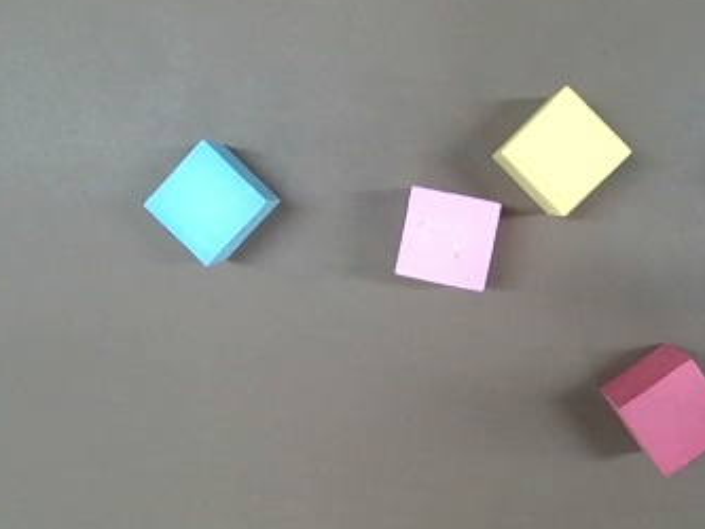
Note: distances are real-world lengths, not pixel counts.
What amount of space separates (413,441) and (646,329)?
0.19 metres

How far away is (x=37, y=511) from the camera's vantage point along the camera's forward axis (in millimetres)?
645

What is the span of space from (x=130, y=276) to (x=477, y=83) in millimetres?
293

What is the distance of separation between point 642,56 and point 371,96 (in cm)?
19.6

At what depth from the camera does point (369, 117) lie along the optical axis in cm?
59.8

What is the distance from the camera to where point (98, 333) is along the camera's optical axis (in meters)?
0.63

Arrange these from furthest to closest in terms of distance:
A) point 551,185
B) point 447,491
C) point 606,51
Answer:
point 447,491 → point 606,51 → point 551,185

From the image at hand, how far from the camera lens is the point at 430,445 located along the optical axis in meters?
0.62

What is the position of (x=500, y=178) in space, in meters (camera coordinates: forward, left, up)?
(0.595, -0.108, 0.062)

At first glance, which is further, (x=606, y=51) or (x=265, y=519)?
(x=265, y=519)

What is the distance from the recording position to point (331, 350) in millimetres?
616

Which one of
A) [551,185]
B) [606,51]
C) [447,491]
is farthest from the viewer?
[447,491]

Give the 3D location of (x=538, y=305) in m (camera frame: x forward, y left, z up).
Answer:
(0.601, -0.138, -0.031)

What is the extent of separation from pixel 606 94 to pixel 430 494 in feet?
1.06

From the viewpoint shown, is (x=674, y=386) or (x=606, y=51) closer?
(x=674, y=386)

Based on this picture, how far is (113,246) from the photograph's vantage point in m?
0.62

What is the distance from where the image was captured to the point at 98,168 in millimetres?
616

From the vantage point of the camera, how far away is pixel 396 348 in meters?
0.61

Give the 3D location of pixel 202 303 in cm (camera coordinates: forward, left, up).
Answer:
(62.0, 11.2, -3.0)

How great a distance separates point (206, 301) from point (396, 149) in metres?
0.18

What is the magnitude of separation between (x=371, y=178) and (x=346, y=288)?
0.08m

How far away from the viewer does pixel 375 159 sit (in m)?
0.60
